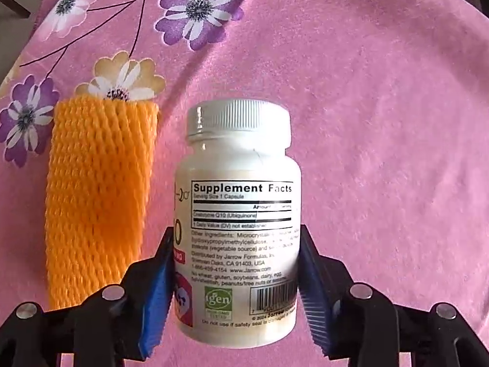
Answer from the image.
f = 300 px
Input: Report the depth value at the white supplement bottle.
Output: The white supplement bottle sits about 76 millimetres away.
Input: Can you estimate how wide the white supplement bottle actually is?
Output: Maybe 37 millimetres.
